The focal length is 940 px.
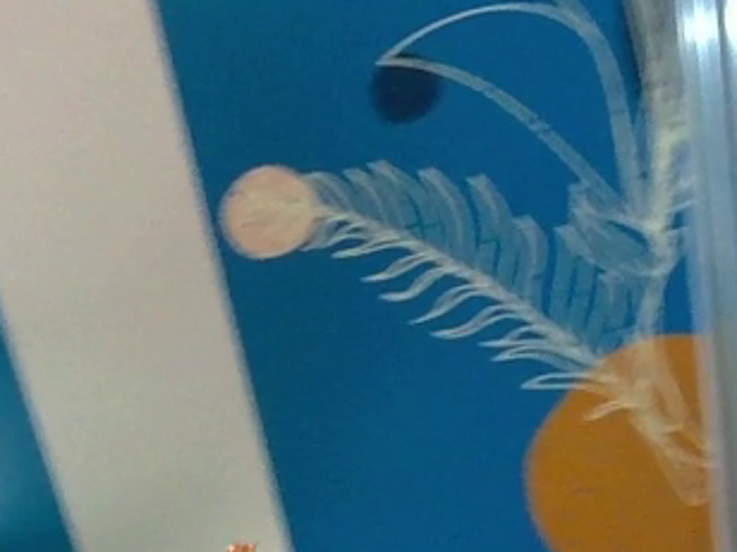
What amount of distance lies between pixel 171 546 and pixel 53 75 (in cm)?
28.1

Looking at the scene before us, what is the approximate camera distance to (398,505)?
55.9 cm

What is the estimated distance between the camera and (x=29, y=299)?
0.500 meters

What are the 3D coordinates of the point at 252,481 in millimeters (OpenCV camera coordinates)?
(-68, 121, 544)

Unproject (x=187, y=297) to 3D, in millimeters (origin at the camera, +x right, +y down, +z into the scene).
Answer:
(-100, 12, 510)

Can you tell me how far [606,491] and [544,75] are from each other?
0.803 feet

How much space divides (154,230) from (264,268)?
0.063m

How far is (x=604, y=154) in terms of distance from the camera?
0.517 metres

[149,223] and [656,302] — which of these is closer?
[149,223]

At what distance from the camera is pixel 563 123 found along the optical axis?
51.1 cm

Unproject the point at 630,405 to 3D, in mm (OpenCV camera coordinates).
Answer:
(147, 74, 558)

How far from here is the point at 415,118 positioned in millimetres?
500

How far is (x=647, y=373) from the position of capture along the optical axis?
55.4cm

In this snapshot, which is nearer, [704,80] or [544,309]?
[704,80]

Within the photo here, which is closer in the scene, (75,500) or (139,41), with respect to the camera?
(139,41)

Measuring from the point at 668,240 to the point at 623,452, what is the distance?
0.127 m

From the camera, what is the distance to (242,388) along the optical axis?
20.79 inches

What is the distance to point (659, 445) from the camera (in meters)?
0.568

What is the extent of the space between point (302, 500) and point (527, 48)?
280 millimetres

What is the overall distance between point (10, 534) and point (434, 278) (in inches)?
11.49

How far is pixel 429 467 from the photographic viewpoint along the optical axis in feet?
1.818
